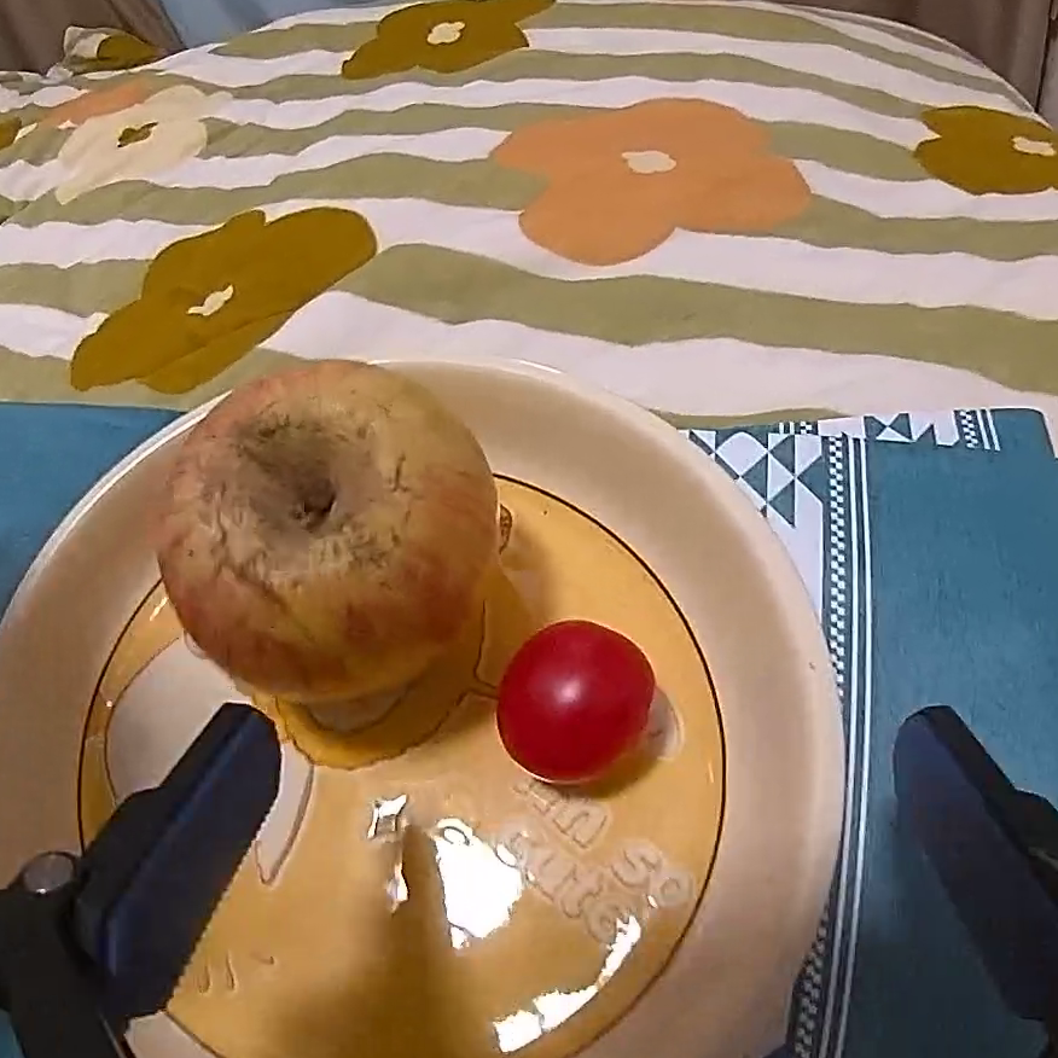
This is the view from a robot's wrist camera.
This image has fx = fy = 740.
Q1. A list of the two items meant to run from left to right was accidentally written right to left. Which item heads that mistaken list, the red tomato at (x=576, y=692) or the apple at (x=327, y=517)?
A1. The red tomato.

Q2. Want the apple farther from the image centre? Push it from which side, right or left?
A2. Right.

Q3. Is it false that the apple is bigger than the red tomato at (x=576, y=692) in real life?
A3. No.

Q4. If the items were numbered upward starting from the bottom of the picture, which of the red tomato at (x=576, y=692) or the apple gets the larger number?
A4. The apple.

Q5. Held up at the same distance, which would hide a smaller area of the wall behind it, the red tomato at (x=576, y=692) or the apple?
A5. The red tomato.

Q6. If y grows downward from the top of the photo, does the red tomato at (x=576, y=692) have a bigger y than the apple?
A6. Yes.

